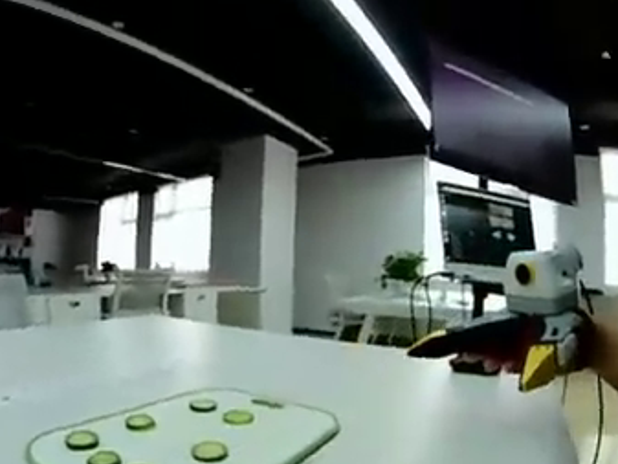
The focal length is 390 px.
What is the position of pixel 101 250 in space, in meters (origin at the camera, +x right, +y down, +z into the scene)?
(-3.532, 0.190, 5.966)

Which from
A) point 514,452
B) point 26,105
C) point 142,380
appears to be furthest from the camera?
point 26,105

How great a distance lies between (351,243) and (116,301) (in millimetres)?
3294

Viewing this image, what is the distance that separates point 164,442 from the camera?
0.291 metres

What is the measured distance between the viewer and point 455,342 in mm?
366

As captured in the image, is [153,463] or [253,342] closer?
[153,463]

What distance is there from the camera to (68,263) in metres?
5.551

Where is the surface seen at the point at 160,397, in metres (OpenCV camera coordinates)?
(-0.188, 0.199, 0.427)

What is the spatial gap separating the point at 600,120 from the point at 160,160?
229.74 inches

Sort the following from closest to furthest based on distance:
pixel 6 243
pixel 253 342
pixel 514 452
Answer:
pixel 514 452
pixel 253 342
pixel 6 243

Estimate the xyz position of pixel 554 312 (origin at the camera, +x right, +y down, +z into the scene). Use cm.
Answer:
(24.5, 7.0, 32.4)

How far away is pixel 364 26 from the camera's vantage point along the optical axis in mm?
2370

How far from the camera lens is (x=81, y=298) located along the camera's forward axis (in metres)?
2.223

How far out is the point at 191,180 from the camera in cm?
588.0

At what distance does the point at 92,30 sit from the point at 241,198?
110.61 inches

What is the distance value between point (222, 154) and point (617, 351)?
5.069m

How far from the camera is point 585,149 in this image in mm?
3812

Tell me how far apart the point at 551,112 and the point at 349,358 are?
0.991m

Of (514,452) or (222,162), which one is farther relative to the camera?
(222,162)

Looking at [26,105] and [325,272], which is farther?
[325,272]

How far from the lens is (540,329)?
0.340 meters

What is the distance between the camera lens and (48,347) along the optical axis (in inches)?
25.38

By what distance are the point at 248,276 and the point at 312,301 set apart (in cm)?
112.1
